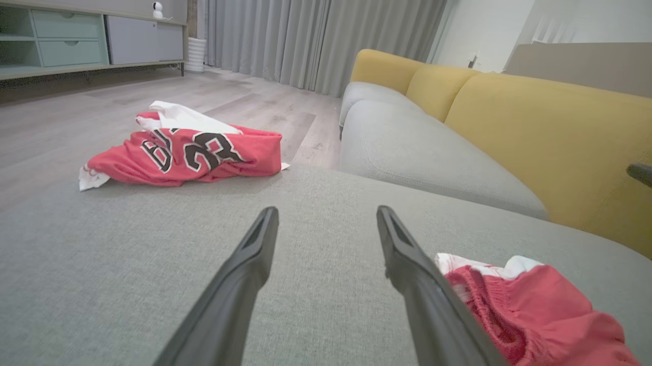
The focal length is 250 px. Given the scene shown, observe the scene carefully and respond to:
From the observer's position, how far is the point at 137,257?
0.217m

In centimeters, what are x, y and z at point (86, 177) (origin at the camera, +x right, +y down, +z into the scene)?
(-29.0, -2.0, 28.9)

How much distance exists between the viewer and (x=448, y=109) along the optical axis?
63.25 inches

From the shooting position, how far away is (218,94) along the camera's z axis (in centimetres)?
224.9

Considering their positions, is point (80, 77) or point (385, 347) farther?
point (80, 77)

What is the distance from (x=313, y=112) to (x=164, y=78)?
149.9 cm

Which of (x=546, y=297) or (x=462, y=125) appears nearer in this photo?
(x=546, y=297)

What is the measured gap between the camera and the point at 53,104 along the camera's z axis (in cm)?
134.1

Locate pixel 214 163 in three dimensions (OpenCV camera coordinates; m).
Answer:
(-0.149, -0.040, 0.329)

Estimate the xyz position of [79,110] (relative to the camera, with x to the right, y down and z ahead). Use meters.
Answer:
(-1.393, -0.471, 1.335)

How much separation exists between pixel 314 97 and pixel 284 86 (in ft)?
1.851

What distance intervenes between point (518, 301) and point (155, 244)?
1.115 feet

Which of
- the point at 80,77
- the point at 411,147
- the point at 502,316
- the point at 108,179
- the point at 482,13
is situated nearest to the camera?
the point at 502,316

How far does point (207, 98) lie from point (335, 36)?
2.115 metres

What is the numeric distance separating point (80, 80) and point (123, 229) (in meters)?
2.454

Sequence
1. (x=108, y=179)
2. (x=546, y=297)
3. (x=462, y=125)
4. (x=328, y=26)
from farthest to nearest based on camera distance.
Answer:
1. (x=328, y=26)
2. (x=462, y=125)
3. (x=108, y=179)
4. (x=546, y=297)

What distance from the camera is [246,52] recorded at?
3.447 m

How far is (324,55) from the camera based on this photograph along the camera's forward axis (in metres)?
3.398

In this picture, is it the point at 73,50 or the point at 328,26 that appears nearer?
the point at 73,50

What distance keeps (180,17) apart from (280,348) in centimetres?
360.3

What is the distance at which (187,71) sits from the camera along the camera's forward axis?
2846 mm

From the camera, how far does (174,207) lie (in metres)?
0.283

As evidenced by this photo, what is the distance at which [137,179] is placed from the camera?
0.294 m
